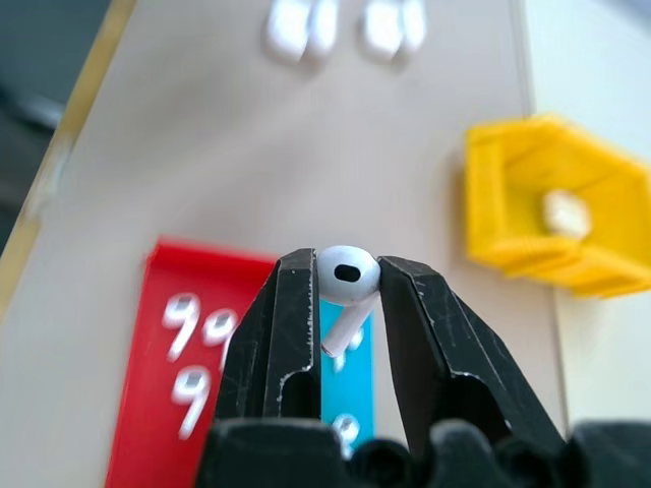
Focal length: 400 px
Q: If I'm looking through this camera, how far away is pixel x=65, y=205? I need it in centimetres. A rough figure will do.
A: approx. 22 centimetres
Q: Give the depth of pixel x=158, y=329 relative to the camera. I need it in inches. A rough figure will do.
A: approx. 8 inches
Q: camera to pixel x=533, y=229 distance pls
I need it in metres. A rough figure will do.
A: approx. 0.37 metres
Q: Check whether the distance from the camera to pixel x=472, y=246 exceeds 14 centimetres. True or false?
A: true
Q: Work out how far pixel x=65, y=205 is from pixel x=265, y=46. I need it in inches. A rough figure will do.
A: approx. 8 inches
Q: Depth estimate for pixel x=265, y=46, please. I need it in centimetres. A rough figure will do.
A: approx. 31 centimetres
